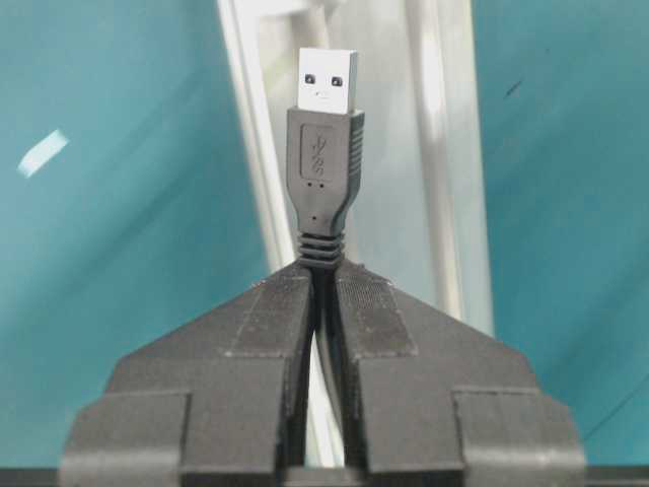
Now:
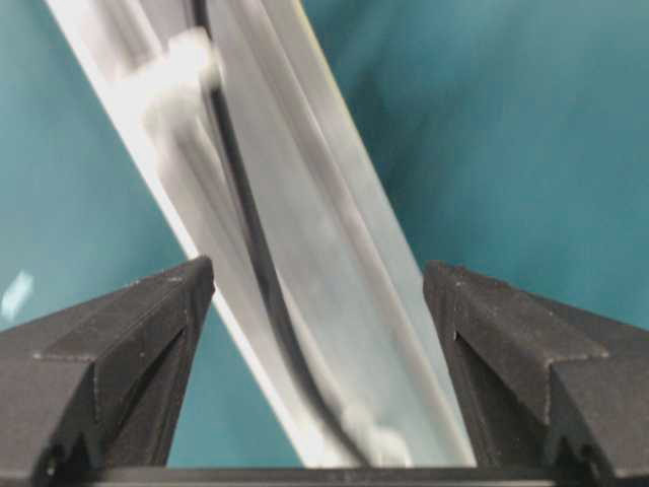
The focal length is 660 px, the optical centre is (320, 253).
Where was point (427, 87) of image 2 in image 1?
[535, 61]
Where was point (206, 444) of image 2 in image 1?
hidden
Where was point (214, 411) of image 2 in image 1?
hidden
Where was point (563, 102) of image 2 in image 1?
out of view
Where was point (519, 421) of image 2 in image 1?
on the gripper
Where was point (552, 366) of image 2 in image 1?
on the gripper
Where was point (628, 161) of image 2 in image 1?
out of view
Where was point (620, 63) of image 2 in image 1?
out of view
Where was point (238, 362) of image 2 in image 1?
hidden
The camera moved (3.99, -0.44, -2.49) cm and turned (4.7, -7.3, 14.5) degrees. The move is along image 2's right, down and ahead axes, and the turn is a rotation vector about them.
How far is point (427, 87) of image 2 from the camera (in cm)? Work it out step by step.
Match in image 1: (535, 61)
Lens distortion: small
Corrected for the turn = (535, 61) rotated by (-4.7, 7.3, -14.5) degrees = (575, 52)
Shift in x = 575 − 427 = 148 px
Pixels from centre = 575 − 320 = 255 px
Depth = (focal length × move right − pixels from centre × move ahead) ÷ shift = (660 × 3.99 − 255 × (-2.49)) ÷ 148 = (2633.4 − (-634.95)) ÷ 148 = 3268.35 ÷ 148 = 22.1 cm
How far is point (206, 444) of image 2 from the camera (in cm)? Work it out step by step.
Match in image 1: hidden, so can't triangulate
Depth by eye ≈ 22.7 cm
